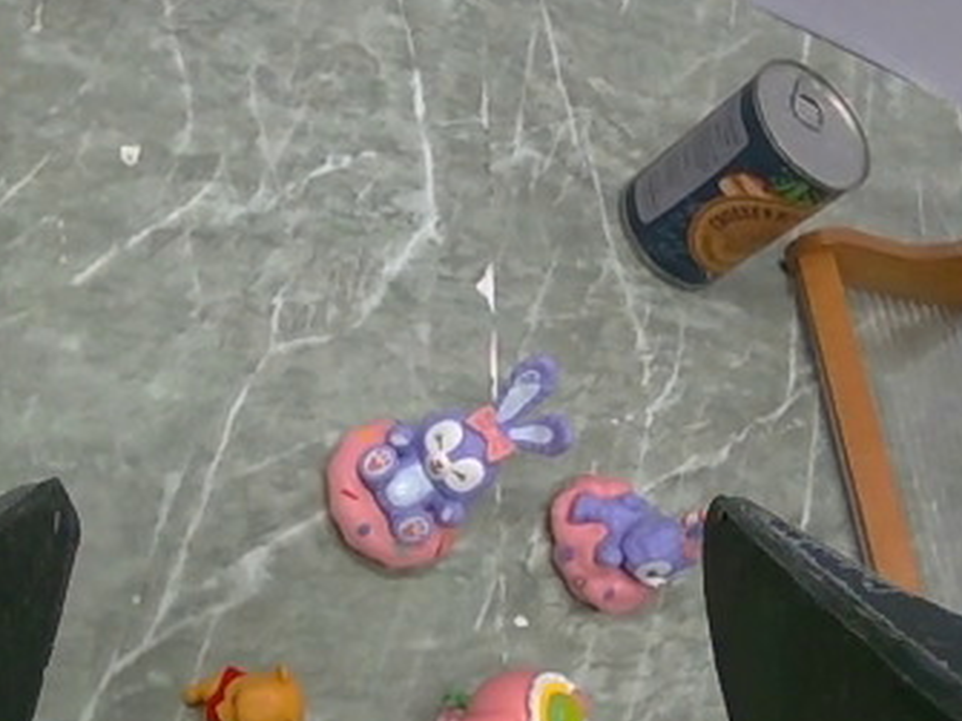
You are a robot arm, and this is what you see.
Am I, at my fingertips, closer than 300 millimetres to the tin can at column 779, row 150? Answer yes or no.
no

How far forward of the tool tip is the purple-and-pink toy at column 409, row 481, along the tool axis? (in millimeters)
171 millimetres

